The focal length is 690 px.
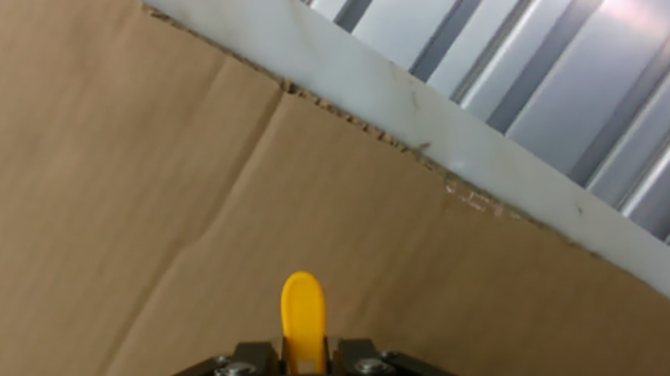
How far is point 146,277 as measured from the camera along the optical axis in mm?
313

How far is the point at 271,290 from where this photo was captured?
1.006 feet

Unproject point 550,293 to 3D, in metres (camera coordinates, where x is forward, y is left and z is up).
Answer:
(0.293, -0.089, -0.044)

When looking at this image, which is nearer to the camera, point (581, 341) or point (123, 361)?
point (581, 341)

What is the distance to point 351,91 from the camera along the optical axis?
303 mm

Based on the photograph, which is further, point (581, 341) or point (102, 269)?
point (102, 269)

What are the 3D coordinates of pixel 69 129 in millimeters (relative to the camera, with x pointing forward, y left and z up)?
(312, 120, 27)

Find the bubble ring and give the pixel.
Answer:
(301, 312)

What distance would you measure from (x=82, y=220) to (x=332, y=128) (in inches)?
4.81

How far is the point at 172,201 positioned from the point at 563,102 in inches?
6.87

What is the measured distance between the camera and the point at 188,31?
0.304 meters

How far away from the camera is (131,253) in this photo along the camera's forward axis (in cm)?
31.3

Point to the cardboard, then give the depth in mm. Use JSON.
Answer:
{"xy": [97, 197], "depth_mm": 313}

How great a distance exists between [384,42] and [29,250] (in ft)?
0.617

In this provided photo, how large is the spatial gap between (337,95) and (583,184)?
0.364ft

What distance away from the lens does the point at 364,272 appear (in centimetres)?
30.2

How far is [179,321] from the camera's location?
1.026ft

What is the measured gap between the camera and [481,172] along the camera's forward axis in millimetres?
299
